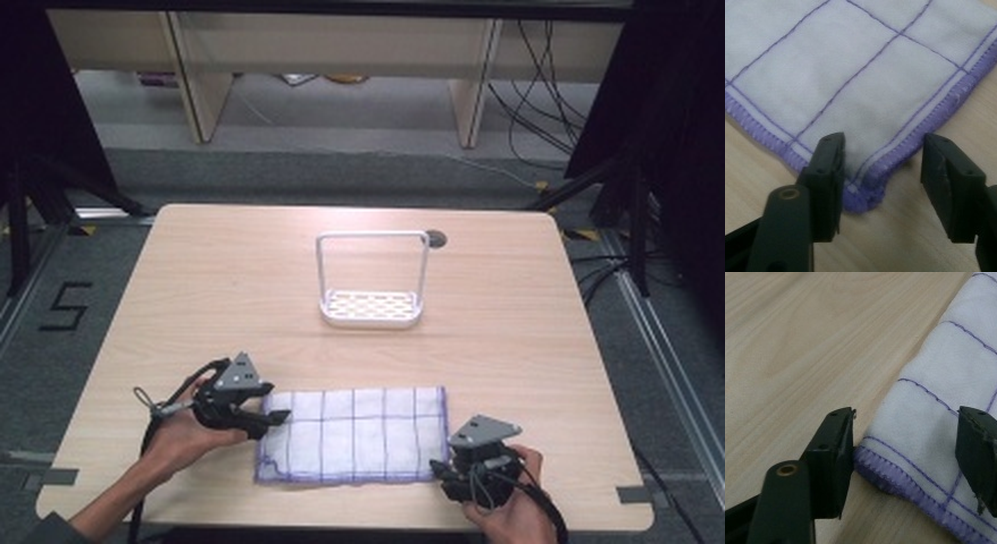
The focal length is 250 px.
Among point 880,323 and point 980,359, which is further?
point 880,323

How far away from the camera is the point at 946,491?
0.09 meters

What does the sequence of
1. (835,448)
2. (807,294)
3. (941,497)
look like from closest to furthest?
(835,448) → (941,497) → (807,294)

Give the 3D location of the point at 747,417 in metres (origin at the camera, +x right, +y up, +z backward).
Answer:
(-0.057, -0.005, -0.129)

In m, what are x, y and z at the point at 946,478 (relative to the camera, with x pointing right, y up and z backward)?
(0.032, -0.027, -0.089)

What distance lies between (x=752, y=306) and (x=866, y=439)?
12.8cm

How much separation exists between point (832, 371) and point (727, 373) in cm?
5.8

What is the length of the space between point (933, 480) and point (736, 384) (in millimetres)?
113

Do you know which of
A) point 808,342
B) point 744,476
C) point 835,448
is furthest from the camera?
point 808,342

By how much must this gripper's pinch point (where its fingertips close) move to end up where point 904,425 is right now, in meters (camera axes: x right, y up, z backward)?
(-0.004, 0.000, 0.014)

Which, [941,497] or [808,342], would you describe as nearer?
[941,497]

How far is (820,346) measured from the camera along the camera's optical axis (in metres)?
0.15

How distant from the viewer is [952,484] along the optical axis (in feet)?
0.29

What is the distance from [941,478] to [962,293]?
12.5 cm

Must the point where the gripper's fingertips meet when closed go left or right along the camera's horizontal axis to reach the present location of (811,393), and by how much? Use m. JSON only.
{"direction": "left", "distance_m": 0.047}

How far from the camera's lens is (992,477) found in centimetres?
6.7

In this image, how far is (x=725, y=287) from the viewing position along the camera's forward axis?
179mm

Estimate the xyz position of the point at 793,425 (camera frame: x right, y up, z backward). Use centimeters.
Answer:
(-3.3, -0.9, -12.5)

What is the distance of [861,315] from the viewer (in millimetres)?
155

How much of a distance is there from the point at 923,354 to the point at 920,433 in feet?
0.17

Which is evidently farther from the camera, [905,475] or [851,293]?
[851,293]

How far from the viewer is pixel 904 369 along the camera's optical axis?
0.420 ft

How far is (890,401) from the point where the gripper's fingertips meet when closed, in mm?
17

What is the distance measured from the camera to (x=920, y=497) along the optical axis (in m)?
0.10

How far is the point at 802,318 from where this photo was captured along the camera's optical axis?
6.23 inches

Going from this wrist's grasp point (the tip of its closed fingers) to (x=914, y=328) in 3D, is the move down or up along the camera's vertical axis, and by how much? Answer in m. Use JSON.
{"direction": "up", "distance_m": 0.056}

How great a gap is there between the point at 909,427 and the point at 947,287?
11.7 cm
